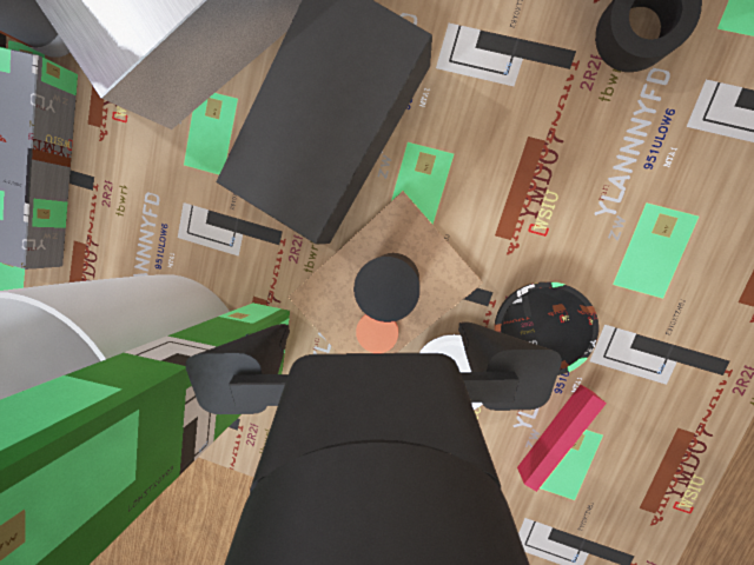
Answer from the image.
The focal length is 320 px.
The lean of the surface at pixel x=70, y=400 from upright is 0 degrees.
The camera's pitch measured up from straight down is 10 degrees.
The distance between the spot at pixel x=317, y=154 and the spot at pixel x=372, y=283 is 103 millimetres.
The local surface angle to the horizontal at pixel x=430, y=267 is 0 degrees.
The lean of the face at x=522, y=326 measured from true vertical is 90 degrees.
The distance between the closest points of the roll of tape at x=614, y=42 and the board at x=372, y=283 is 170 millimetres.
